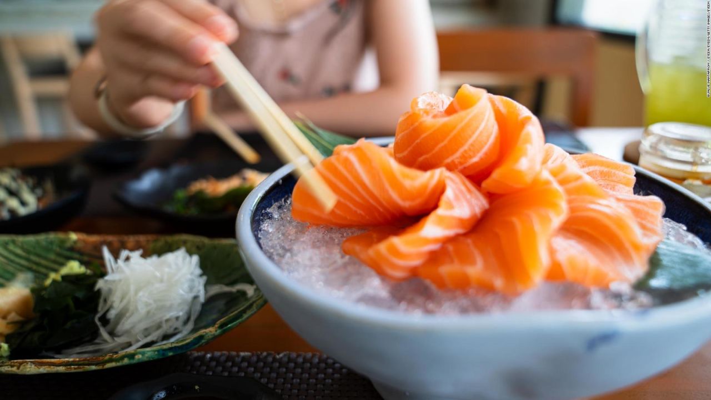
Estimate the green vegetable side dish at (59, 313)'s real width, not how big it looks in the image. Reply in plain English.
Probably around 4.6 centimeters.
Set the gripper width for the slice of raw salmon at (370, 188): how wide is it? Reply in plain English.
Looks like 3.8 centimeters.
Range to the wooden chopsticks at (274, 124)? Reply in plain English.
About 34.3 centimeters.
